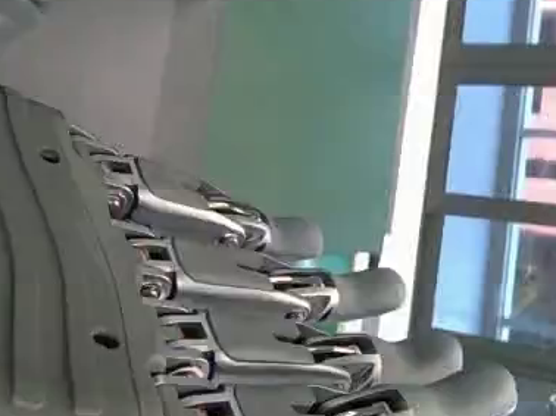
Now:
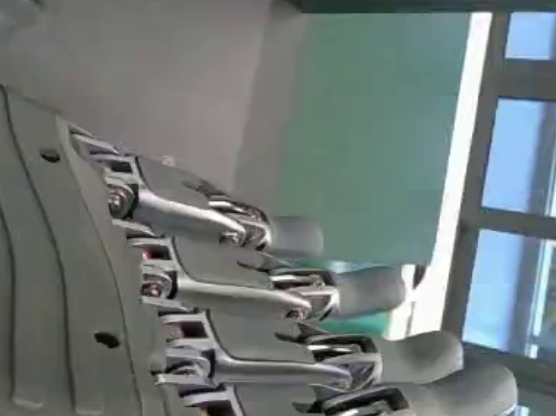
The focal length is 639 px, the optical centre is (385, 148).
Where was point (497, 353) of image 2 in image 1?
[469, 338]
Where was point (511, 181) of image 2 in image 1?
[475, 167]
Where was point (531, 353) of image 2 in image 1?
[503, 336]
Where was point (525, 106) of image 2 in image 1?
[486, 91]
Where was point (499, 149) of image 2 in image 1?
[463, 135]
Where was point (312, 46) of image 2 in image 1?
[235, 29]
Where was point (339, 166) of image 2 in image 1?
[274, 154]
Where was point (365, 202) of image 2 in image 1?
[307, 190]
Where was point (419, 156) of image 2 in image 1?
[365, 141]
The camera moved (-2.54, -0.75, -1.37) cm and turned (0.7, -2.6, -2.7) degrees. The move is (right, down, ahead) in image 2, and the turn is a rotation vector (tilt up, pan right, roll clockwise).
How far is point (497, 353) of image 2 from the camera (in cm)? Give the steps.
In image 1: (469, 338)
Lens distortion: small
With the camera's turn undone = (469, 338) rotated by (-0.7, 2.6, 2.7) degrees = (490, 352)
Disparity in x = 490 - 497 = -7 px, too small to triangulate
Depth by eye ≈ 217.0 cm
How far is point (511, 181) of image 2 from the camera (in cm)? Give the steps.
In image 1: (475, 167)
Lens distortion: small
With the camera's turn undone = (475, 167) rotated by (-0.7, 2.6, 2.7) degrees = (504, 180)
Disparity in x = 504 - 511 = -7 px, too small to triangulate
Depth by eye ≈ 230.6 cm
